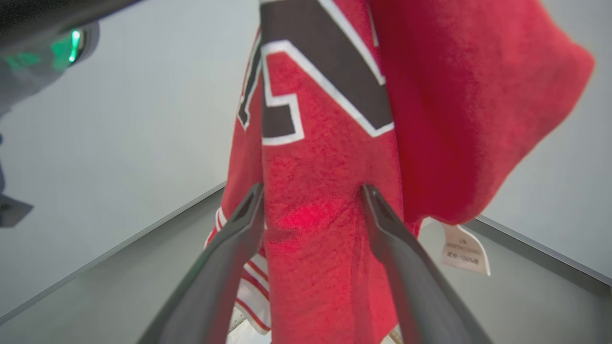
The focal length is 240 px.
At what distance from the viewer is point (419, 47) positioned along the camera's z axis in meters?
0.093

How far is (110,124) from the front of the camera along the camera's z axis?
0.426 meters

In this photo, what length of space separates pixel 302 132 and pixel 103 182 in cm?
54.2

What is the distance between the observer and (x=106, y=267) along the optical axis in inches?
22.45

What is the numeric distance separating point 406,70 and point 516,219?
645 millimetres

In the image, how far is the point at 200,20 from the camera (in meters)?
0.461

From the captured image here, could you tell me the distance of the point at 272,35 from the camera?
87mm

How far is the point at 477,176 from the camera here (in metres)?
0.103

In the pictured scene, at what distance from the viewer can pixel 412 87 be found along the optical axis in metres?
0.105

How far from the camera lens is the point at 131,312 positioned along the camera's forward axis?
1.618 feet

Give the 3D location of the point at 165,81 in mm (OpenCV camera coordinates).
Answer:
(-280, -179, 465)

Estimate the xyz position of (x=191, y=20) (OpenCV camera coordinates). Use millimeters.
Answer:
(-223, -295, 450)

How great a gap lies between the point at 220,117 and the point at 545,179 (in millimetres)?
737

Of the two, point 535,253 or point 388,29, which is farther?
point 535,253

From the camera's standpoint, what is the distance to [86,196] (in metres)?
0.445

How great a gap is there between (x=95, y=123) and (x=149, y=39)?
0.180m

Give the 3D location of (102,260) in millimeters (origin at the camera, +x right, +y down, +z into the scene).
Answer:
(-470, 207, 526)

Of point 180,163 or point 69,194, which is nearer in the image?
point 69,194

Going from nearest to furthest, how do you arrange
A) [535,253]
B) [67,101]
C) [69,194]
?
[67,101], [69,194], [535,253]

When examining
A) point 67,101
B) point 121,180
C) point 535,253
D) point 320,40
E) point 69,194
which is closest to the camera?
point 320,40

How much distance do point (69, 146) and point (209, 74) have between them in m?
0.295

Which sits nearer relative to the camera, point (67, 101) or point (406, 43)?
point (406, 43)

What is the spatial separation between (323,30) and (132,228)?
64.7 cm
